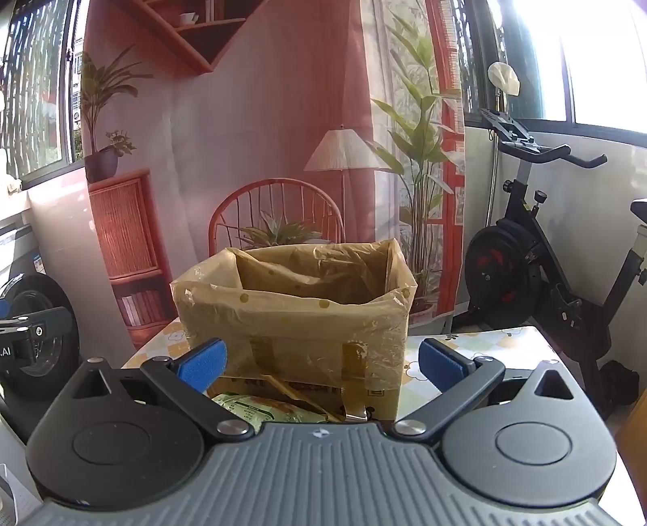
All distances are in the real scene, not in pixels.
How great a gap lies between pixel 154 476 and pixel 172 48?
90.1 centimetres

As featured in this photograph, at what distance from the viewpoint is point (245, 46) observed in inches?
25.08

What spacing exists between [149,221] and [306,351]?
62.6cm

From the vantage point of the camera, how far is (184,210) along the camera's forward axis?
29.44 inches

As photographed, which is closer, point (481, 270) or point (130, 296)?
point (130, 296)

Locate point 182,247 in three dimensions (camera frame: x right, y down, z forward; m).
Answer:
(-0.386, -0.055, 0.778)

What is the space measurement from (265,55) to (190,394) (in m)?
0.858

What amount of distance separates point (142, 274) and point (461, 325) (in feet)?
4.629

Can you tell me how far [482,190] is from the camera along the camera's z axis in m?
1.378

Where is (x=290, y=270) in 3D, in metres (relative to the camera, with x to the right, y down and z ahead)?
(-0.054, 0.006, 0.522)

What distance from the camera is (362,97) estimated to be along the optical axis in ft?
2.570

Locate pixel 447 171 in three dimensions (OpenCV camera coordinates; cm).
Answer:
(44.4, -33.5, 96.0)

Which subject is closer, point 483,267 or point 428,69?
point 428,69

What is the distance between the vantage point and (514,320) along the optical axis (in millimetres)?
1117

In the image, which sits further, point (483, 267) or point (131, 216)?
point (483, 267)

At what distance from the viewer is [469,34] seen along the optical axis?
47.86 inches

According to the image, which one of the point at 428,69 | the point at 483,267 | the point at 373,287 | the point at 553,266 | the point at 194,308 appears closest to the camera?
the point at 194,308

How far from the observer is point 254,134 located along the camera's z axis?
2.416ft

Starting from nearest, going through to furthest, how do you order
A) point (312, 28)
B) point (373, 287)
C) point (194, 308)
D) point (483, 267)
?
point (194, 308) → point (373, 287) → point (312, 28) → point (483, 267)

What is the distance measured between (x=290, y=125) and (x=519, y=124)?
1.006 metres

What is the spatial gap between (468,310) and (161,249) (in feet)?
4.561

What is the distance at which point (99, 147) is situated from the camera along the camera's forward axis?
602 mm

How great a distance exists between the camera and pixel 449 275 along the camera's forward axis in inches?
43.70
